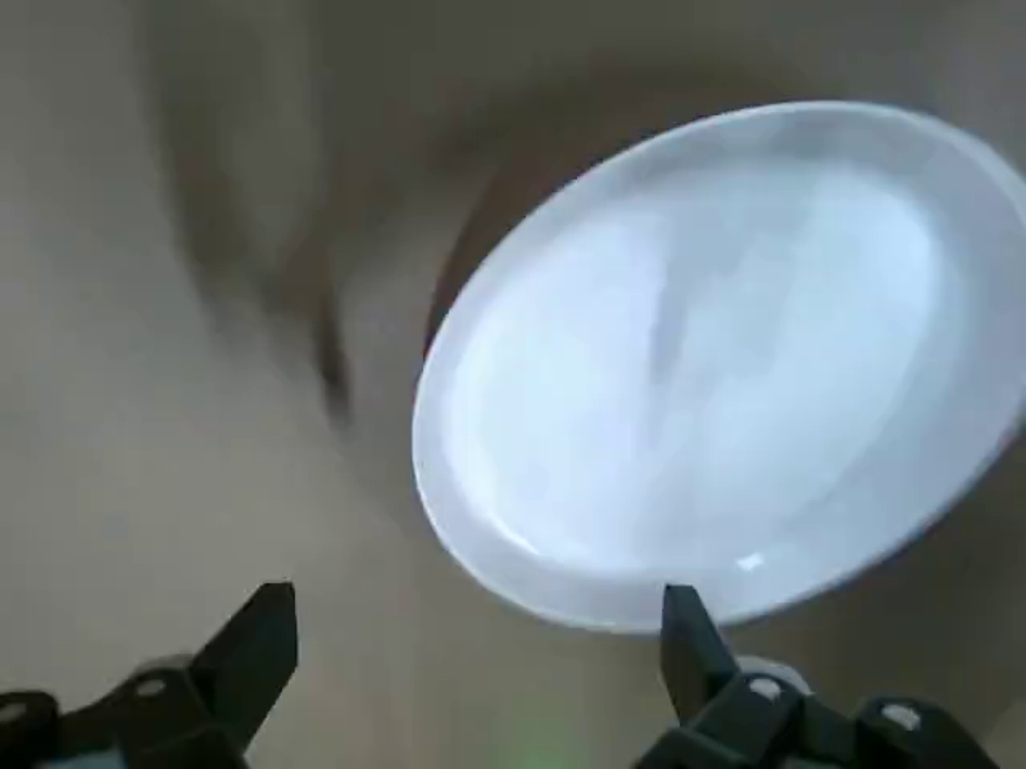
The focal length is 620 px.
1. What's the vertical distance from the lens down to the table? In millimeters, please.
160
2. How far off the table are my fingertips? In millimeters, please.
61
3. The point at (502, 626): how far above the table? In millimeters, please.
0
